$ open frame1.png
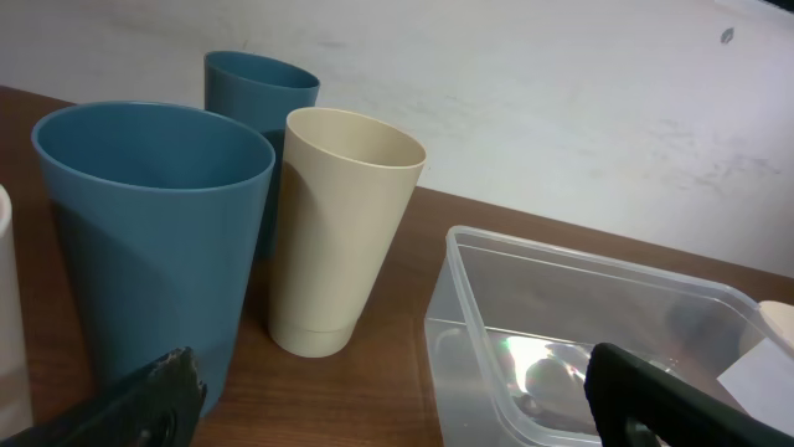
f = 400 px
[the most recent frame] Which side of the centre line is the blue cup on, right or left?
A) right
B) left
B

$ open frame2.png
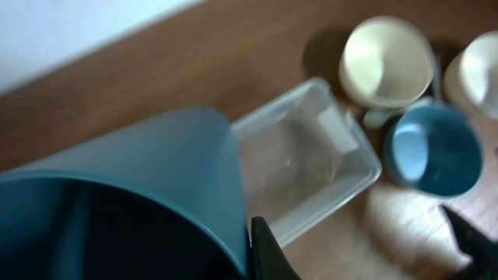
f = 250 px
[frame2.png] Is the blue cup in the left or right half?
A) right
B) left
A

